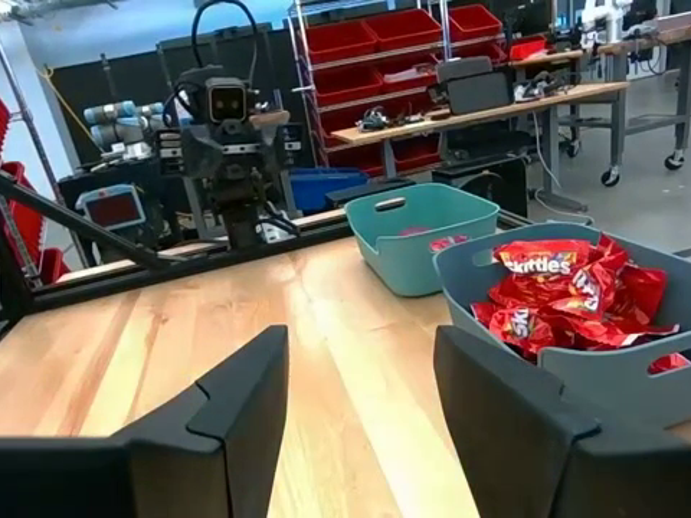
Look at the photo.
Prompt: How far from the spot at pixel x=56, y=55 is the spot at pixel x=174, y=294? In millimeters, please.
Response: 4130 mm.

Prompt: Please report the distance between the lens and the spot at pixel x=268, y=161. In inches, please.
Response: 22.1 in.

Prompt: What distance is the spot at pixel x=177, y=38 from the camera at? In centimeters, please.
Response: 395.1 cm.

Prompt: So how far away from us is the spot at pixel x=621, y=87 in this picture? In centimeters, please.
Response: 296.0 cm.

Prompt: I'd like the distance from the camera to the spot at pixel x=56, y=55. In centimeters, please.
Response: 372.3 cm.

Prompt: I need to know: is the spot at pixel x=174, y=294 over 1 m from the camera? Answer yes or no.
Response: No.

